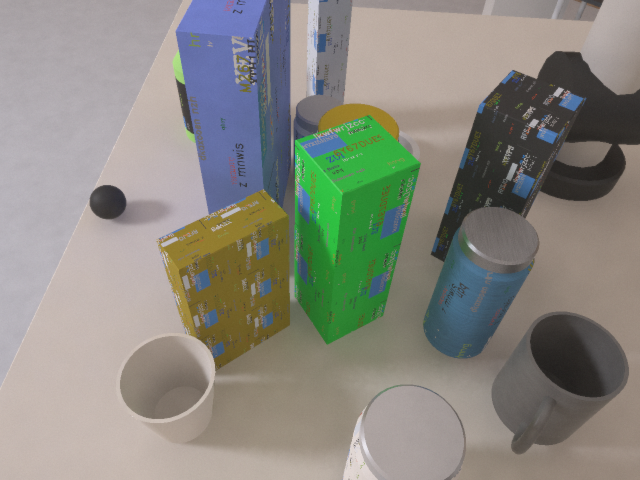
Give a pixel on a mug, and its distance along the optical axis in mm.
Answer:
(569,366), 473 mm

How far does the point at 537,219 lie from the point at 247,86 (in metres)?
0.417

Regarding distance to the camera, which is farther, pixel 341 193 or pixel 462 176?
pixel 462 176

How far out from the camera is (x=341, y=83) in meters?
0.651

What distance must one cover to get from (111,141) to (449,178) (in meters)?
1.550

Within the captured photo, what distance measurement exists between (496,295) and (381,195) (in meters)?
0.131

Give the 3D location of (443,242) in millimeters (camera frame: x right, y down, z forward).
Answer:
(135, 3, 563)

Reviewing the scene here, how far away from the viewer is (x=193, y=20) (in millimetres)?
360

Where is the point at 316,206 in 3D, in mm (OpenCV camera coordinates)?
(-3, -26, 399)

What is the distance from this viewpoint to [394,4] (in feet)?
8.753

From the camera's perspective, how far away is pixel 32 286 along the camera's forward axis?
4.805 feet

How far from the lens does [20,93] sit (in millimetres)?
2048

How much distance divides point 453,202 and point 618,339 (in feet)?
0.723

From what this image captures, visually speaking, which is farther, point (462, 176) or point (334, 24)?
point (334, 24)

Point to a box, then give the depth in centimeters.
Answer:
(349, 222), 37.9 centimeters

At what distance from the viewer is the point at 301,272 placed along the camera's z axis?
493mm

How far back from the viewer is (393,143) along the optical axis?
38.8 centimetres

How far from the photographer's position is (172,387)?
46.9 centimetres

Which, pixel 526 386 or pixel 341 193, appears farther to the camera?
pixel 526 386
